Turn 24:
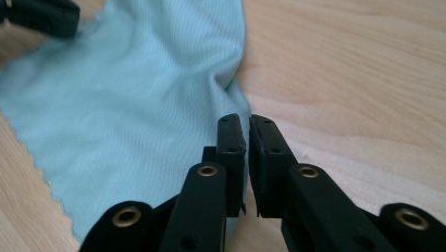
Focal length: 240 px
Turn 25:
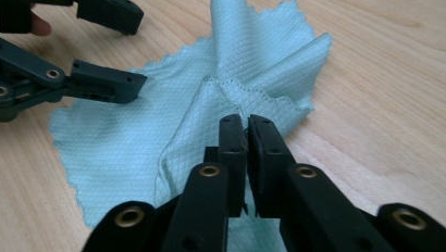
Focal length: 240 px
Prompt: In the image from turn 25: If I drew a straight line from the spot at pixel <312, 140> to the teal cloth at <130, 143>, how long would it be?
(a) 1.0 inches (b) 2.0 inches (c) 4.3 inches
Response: (c) 4.3 inches

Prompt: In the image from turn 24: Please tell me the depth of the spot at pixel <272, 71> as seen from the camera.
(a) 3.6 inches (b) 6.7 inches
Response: (b) 6.7 inches

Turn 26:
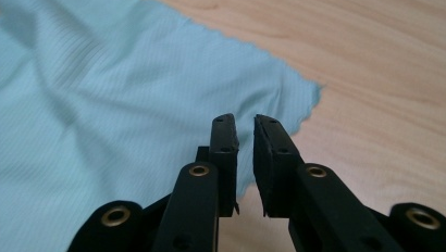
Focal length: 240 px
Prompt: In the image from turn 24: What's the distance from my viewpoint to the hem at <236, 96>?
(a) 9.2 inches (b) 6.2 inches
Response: (b) 6.2 inches

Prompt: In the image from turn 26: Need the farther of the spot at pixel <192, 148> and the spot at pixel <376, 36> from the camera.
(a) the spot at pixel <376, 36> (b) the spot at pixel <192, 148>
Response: (a) the spot at pixel <376, 36>

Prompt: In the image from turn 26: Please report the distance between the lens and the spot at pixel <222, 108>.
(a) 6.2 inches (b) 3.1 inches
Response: (a) 6.2 inches

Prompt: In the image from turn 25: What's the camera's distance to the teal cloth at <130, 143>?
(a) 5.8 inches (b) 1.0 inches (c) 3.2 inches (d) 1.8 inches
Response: (a) 5.8 inches

